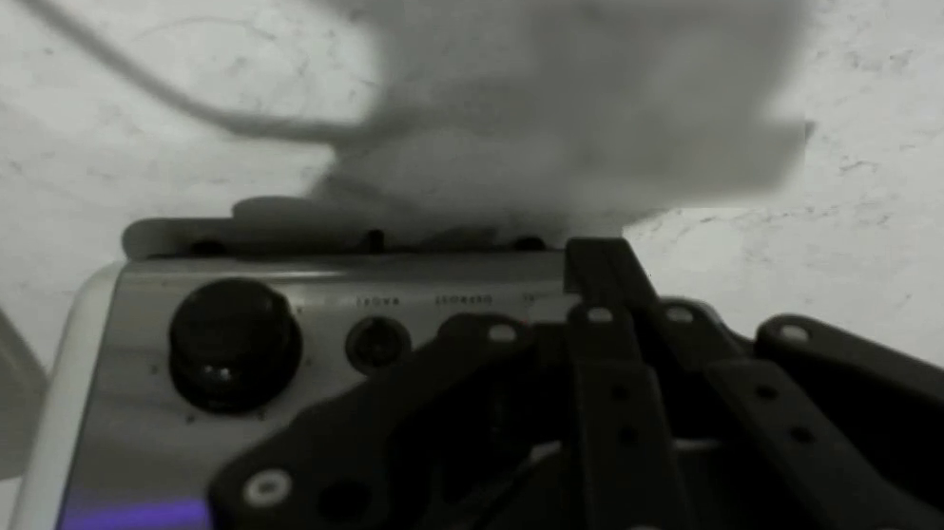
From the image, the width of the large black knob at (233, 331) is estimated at 0.029 meters.
